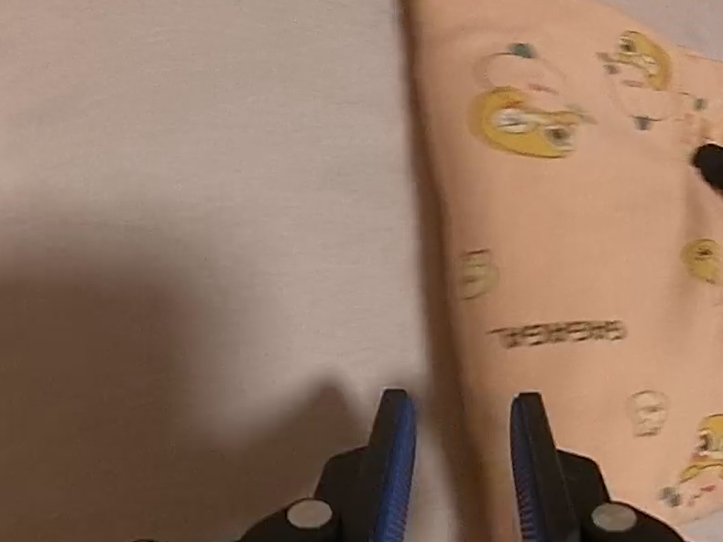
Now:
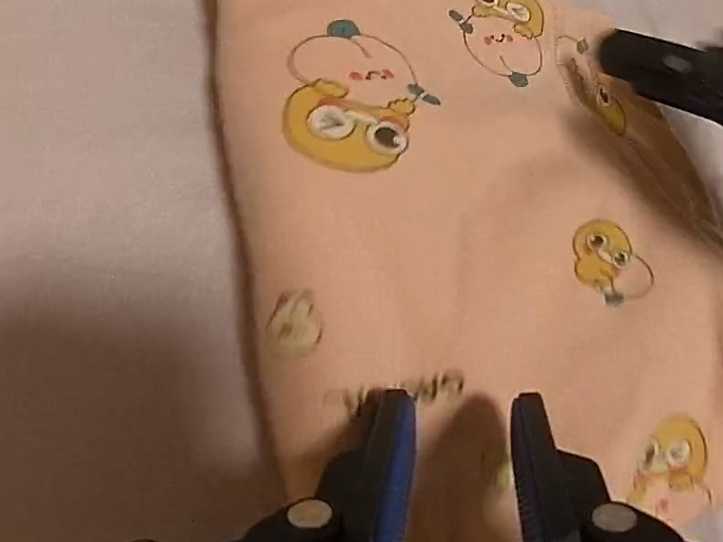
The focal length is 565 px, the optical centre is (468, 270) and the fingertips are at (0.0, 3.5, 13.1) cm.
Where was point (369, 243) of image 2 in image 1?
[536, 225]
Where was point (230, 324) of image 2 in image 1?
[418, 273]
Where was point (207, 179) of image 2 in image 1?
[405, 151]
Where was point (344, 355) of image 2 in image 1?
[512, 304]
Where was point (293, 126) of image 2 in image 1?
[483, 121]
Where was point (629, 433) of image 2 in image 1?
[693, 420]
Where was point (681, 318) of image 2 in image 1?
out of view
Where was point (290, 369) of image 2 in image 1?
[472, 310]
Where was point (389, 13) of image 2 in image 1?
[557, 44]
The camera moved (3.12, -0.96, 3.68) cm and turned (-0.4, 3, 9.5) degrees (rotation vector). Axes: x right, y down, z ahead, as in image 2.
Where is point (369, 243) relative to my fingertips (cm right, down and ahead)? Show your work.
Same point in image 1: (536, 225)
Lens distortion: small
Without the rotation = (536, 225) rotated by (0.4, -3, -9.5) degrees = (498, 213)
Disparity in x = 498 - 369 = 129 px
Pixels from centre = 498 - 468 = 30 px
Depth = (focal length * move right - pixels from centre * move ahead) / disparity = (565 * 3.12 - 30 * 3.68) / 129 = (1762.8 - 110.4) / 129 = 1652.4 / 129 = 12.8 cm
Right of the camera = (x - centre x) * depth / focal length = (369 - 468) * 12.8 / 565 = -2.2 cm
Down from the camera = (y - centre y) * depth / focal length = (243 - 270) * 12.8 / 565 = -0.6 cm
From the fingertips = (right, down, depth) - fingertips = (-2.2, -0.6, 12.8) - (0.0, 3.5, 13.1) = (-2.2, -4.1, -0.3) cm
Would the fingertips close on that exact spot? no
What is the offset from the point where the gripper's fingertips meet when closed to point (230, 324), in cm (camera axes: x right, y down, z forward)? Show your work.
Same point in image 1: (418, 273)
Lens distortion: too large to triangulate
Estimated depth ≈ 11.6 cm
Right of the camera ≈ -5.2 cm
Down from the camera ≈ 1.2 cm
From the fingertips = (right, down, depth) - fingertips = (-5.2, 1.2, 11.6) - (0.0, 3.5, 13.1) = (-5.2, -2.3, -1.5) cm
Would the fingertips close on that exact spot? no
